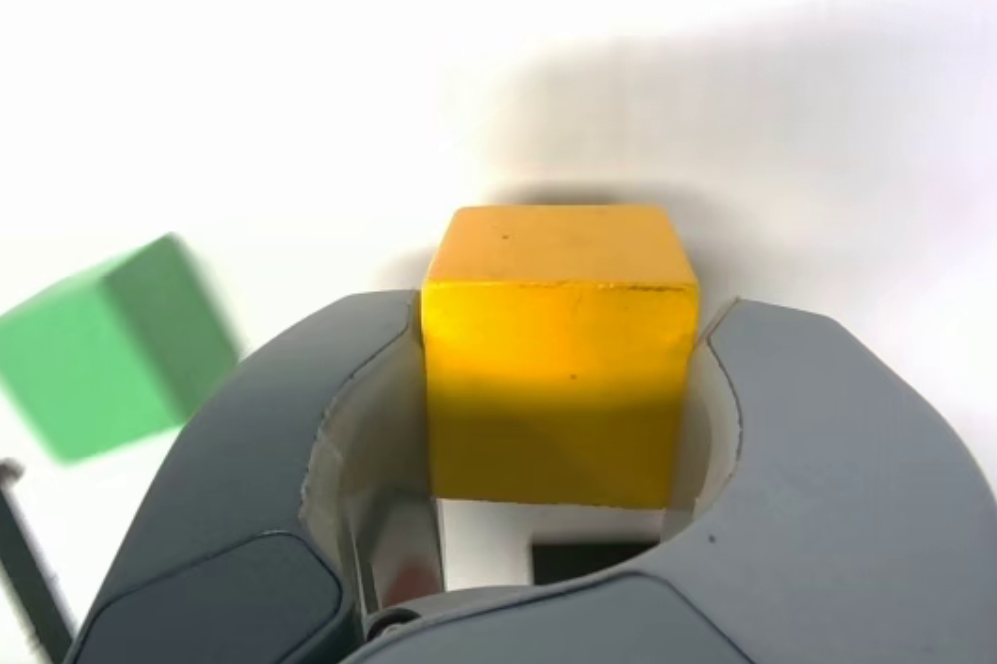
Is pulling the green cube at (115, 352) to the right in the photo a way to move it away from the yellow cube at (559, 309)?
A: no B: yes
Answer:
A
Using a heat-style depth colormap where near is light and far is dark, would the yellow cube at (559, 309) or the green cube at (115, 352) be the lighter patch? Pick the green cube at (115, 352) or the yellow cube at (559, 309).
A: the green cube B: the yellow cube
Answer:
B
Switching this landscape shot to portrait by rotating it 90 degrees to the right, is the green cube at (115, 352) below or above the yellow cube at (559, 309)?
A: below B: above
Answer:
B
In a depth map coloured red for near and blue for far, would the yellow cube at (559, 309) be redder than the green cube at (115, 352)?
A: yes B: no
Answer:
A
